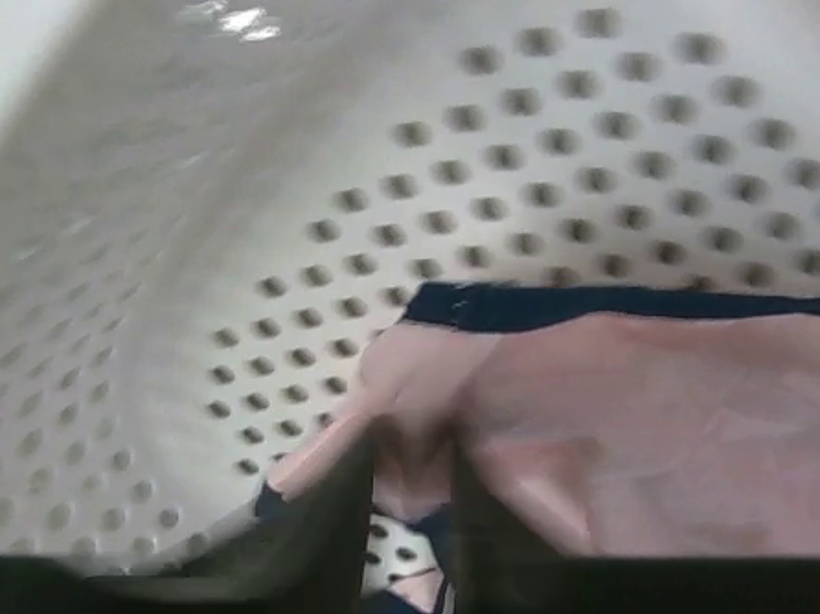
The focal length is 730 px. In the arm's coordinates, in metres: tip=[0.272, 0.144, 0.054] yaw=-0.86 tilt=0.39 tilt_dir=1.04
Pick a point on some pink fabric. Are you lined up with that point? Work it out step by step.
Pink fabric: pixel (635, 434)
Going straight down, the gripper lands at: (409, 433)
Offset right in the image: about 0.046 m
Offset up in the image: about -0.003 m
Image right, in the arm's axes = (cos(yaw), sin(yaw)) = (cos(-0.86), sin(-0.86)) = (0.652, -0.758)
Image up, in the arm's axes = (-sin(yaw), cos(yaw)) = (0.758, 0.652)
Move = offset right * image right + offset up * image up = 0.046 * (0.652, -0.758) + (-0.003) * (0.758, 0.652) = (0.028, -0.037) m
Goal = tip + move = (0.272, 0.144) + (0.028, -0.037) = (0.300, 0.107) m
Length of the move = sqrt(0.028^2 + (-0.037)^2) = 0.046 m
Lined up (within 0.02 m)? 0.046 >= 0.02, so no
